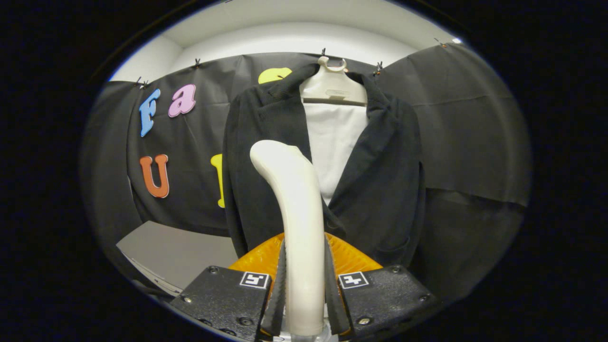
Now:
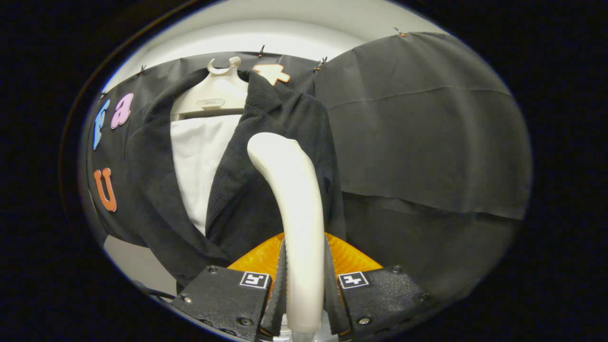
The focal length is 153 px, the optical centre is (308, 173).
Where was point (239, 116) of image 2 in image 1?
[363, 107]
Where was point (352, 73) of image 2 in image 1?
[413, 79]
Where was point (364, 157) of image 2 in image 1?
[430, 154]
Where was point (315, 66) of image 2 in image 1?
[374, 70]
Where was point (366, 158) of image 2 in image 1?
[433, 155]
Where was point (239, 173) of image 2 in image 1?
[376, 149]
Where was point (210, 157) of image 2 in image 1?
[346, 136]
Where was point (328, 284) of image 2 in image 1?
on the gripper
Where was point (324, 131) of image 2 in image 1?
[417, 127]
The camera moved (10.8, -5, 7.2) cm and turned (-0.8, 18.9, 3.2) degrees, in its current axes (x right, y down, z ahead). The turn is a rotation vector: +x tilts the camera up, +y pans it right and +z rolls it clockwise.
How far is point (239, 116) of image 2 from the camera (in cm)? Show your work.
Match in image 1: (363, 107)
Lens distortion: too large to triangulate
Depth by eye ≈ 18.8 cm
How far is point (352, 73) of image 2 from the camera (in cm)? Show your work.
Match in image 1: (413, 79)
Lens distortion: too large to triangulate
Depth by eye ≈ 48.1 cm
